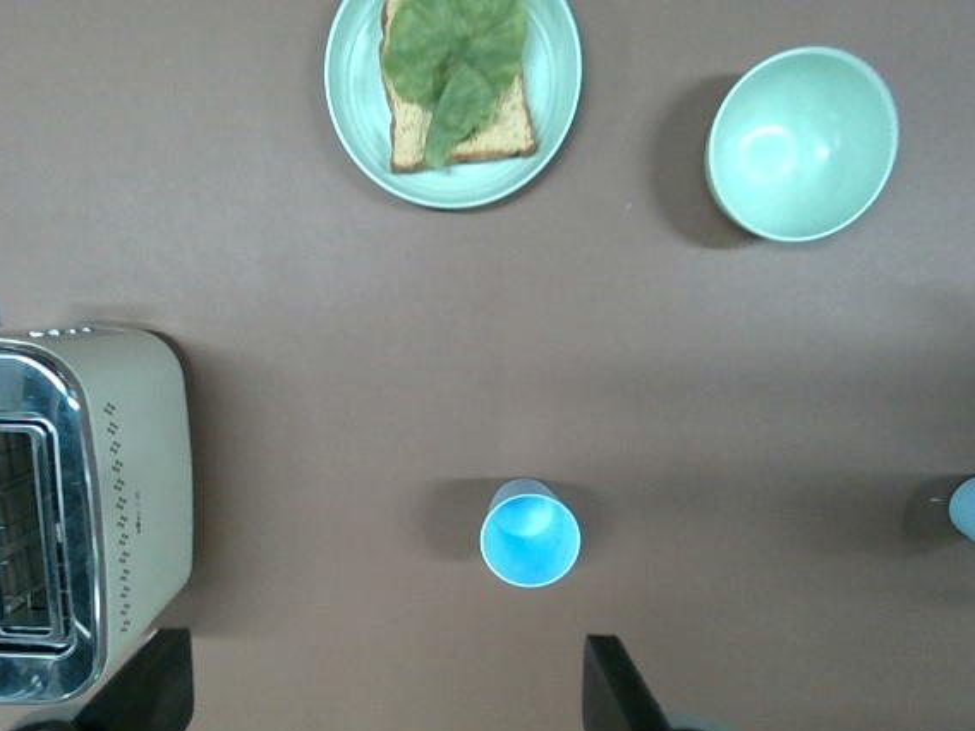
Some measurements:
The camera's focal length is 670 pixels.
If a horizontal line swept up the image from its bottom edge, which would it touch first, the toaster or the blue cup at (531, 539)?
1) the blue cup
2) the toaster
1
If a scanner read this picture from top to bottom, which of the toaster or the blue cup would get scanned first?
1) the blue cup
2) the toaster
2
If I put my fingers on the left side of the toaster, from the camera's view, are they between the toaster and the blue cup?
1) yes
2) no
2
Someone faces the lens and wants the blue cup. Starting from the toaster, which way should they reach, their left or right?
1) left
2) right
1
